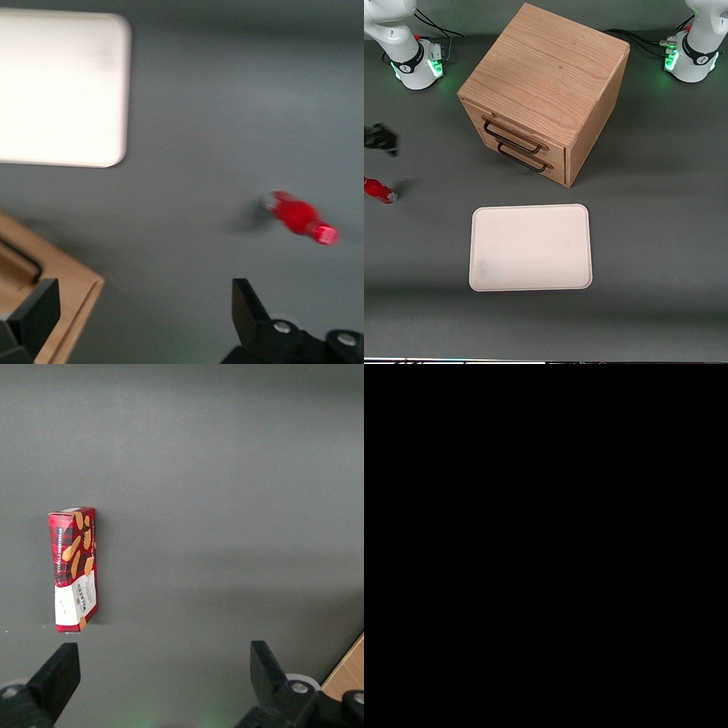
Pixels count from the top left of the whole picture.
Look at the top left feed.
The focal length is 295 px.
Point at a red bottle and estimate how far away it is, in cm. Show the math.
Position in the image: (301, 218)
Endpoints: (290, 230), (311, 206)
Size in the image = √((311 − 290)² + (230 − 206)²) = 32 px
True size ≈ 5.0 cm
Distance = focal length × true size ÷ size in the image = 295 × 5.0 ÷ 32 = 46.1 cm
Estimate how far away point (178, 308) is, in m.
0.610
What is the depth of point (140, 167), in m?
0.562
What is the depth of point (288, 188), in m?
0.563
